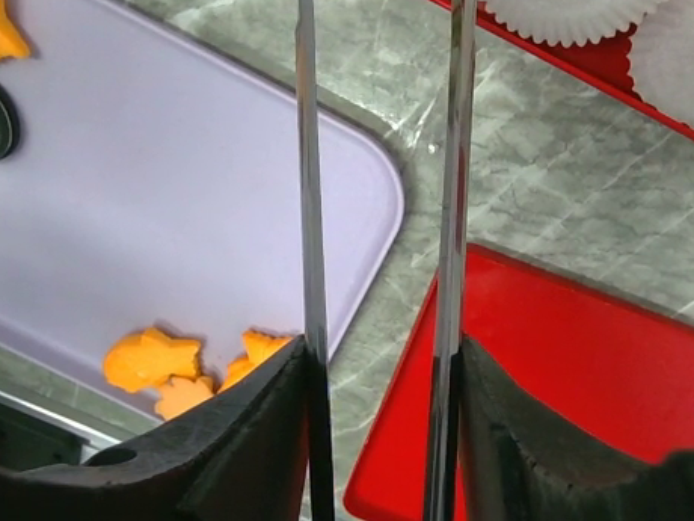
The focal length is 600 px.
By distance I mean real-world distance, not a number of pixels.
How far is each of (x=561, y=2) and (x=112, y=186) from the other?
8.98 inches

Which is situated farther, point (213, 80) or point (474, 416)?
point (213, 80)

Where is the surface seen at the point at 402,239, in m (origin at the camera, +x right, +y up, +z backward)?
(0.027, 0.010, -0.288)

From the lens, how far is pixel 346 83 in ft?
0.860

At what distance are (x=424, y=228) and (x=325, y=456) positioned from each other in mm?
163

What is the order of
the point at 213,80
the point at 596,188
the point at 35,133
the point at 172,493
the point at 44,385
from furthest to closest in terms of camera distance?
the point at 44,385 > the point at 35,133 > the point at 213,80 > the point at 596,188 > the point at 172,493

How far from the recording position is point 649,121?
235 mm

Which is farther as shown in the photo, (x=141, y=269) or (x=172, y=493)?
(x=141, y=269)

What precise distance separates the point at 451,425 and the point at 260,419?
54 mm

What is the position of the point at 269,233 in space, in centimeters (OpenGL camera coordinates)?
(-3.8, 1.3, -30.2)

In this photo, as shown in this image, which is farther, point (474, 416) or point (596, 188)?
point (596, 188)

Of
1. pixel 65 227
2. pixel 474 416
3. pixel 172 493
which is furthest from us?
pixel 65 227

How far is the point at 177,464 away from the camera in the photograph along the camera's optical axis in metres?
0.073

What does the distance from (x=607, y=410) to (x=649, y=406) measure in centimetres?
2.1

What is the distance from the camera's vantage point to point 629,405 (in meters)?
0.294

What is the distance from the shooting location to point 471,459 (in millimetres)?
102

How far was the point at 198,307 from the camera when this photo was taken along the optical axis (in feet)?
1.096

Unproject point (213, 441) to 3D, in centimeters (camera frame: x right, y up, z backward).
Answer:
(-1.8, -2.5, -8.4)

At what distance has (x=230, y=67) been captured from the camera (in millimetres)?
265

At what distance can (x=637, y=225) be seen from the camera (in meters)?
0.255

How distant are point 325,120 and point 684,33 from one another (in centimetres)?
14.7

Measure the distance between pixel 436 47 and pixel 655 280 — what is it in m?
0.145

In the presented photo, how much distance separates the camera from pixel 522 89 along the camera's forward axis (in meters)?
0.243
